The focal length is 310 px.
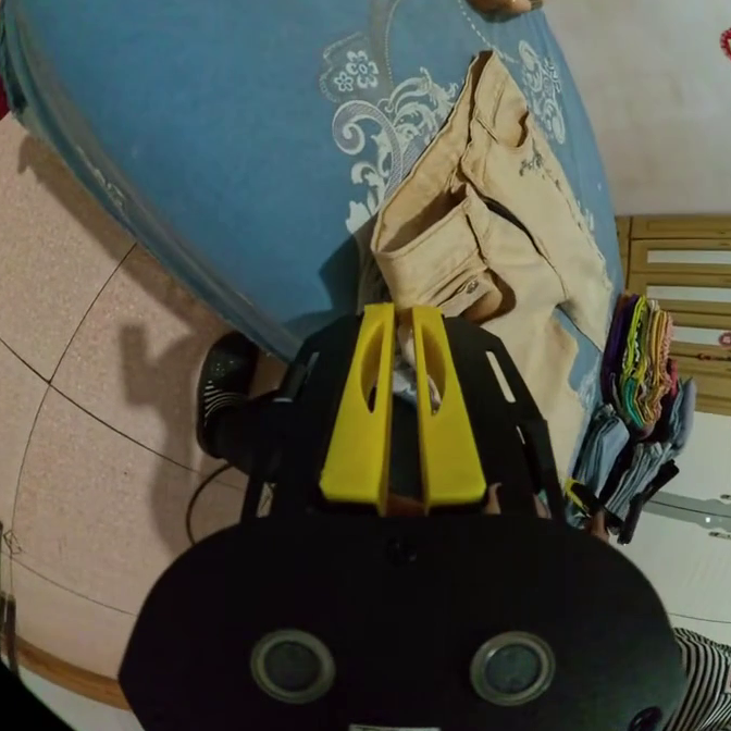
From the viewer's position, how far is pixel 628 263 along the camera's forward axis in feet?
6.436

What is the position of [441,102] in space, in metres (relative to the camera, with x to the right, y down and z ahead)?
(0.085, -0.321, 0.278)

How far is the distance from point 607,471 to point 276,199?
148.0 cm

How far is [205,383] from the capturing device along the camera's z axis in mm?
743

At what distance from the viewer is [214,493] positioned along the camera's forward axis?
2.798 feet

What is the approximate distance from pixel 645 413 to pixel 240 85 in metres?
1.536

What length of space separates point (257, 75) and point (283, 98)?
0.100 feet

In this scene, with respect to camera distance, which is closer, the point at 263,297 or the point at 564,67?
the point at 263,297

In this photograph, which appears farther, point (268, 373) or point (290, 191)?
point (268, 373)

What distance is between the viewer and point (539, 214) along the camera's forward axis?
438 millimetres

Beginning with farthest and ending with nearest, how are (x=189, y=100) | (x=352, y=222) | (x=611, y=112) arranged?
(x=611, y=112)
(x=352, y=222)
(x=189, y=100)

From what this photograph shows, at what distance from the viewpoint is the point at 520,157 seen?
1.220 ft

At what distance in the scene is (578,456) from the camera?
0.953m

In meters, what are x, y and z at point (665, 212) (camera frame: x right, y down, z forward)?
(2.849, -1.359, 1.741)

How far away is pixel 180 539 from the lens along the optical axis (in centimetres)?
79.6

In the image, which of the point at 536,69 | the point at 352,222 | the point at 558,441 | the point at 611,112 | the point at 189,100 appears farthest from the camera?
the point at 611,112

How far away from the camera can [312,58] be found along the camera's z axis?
7.15 inches

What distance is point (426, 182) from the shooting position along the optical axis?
280mm

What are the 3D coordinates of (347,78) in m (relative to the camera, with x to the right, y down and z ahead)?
(-0.027, -0.264, 0.206)

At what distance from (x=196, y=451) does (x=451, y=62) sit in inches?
40.48

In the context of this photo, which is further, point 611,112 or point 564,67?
point 611,112

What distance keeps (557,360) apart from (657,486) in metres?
1.157

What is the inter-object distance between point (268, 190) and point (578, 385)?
91.6cm
